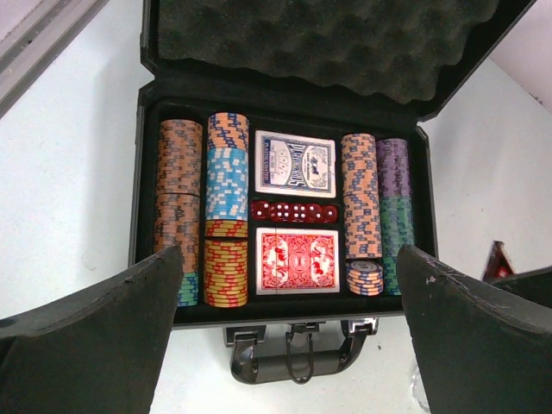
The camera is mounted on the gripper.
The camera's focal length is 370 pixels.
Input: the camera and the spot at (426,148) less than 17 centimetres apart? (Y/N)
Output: N
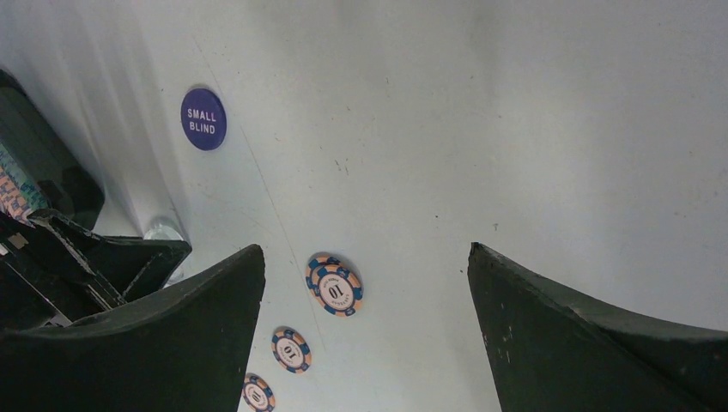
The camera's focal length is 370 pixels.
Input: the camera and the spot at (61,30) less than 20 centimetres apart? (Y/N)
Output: N
